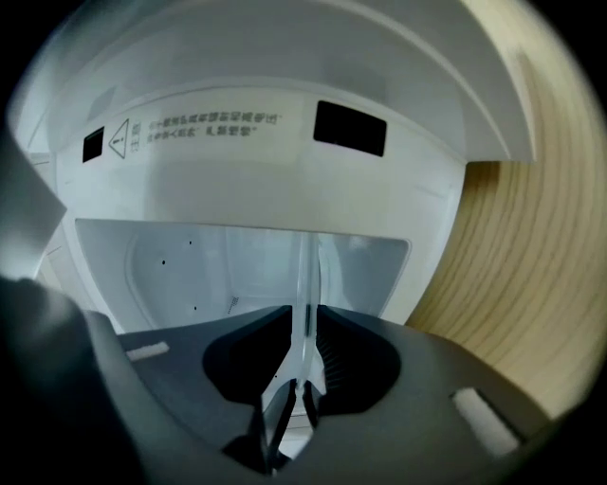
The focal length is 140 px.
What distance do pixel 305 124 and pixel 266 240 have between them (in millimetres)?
277

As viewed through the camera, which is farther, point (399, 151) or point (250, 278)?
point (250, 278)

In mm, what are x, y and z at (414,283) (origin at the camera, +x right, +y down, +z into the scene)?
(50, 20, 53)

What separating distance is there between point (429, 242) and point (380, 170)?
0.036 metres

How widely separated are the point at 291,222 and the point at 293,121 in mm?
26

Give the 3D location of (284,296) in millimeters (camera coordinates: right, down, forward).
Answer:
(-50, 144, 347)

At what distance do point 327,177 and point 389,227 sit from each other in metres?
0.026

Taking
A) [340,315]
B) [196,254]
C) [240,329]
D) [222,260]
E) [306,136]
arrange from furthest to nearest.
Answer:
[222,260]
[196,254]
[340,315]
[240,329]
[306,136]

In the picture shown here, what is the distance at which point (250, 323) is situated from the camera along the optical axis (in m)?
0.068

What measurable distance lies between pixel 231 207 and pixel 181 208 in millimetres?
17

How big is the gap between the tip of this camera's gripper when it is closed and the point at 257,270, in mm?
234

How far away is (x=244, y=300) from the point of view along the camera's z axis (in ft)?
1.082

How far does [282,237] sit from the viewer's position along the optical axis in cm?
29.4

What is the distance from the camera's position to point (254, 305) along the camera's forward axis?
32.6cm

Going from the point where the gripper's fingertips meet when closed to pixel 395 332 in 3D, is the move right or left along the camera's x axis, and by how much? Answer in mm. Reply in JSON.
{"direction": "right", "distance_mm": 54}

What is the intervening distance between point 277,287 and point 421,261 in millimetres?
329

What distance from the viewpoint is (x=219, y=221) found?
3.7 cm

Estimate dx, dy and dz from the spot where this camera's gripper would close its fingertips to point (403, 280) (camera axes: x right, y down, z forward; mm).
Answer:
(49, -36, -55)

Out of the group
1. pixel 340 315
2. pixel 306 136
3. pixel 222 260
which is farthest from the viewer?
pixel 222 260

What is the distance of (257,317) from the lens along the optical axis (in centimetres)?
7.6

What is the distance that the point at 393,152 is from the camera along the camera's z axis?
0.111 feet

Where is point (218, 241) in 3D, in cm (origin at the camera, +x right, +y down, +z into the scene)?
(-17.0, 0.4, 26.2)

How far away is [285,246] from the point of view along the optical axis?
301 mm

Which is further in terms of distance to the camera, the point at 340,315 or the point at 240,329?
the point at 340,315

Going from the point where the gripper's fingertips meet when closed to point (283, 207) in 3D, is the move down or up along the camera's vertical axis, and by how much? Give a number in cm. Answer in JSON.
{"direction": "up", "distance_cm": 6.1}

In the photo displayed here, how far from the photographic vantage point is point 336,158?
0.034 metres

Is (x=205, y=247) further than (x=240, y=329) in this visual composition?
Yes
